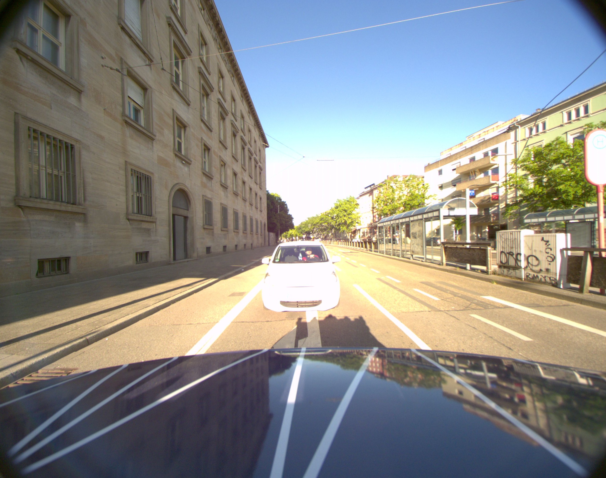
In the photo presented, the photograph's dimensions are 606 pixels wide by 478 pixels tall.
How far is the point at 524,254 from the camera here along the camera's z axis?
5.99 m

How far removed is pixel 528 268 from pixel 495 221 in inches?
1265

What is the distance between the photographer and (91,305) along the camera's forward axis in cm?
520

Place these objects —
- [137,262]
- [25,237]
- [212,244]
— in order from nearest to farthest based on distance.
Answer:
[25,237], [137,262], [212,244]

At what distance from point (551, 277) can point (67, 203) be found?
45.8 ft

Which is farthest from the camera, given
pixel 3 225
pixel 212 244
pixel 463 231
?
pixel 463 231

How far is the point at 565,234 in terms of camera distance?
14.4m

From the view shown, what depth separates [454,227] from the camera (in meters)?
31.0

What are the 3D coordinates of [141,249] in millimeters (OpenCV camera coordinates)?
(-7400, 355, 9657)

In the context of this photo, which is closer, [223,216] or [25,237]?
[25,237]

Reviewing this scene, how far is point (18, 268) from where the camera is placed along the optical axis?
5516 millimetres

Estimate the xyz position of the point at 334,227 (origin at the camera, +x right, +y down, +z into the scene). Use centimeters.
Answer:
(1126, -525, 7908)

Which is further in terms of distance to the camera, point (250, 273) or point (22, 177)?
point (250, 273)

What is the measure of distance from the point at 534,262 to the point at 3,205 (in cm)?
1377

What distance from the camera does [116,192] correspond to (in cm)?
847

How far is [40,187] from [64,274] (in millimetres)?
2647

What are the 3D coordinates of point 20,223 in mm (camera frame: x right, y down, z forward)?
(-7435, -455, 5578)

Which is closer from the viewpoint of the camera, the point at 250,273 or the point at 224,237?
the point at 250,273

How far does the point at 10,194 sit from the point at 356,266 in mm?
12672

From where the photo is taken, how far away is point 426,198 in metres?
40.7

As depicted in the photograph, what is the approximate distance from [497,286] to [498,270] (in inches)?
31.7

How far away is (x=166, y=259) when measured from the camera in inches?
447

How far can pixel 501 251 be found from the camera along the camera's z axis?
262 inches
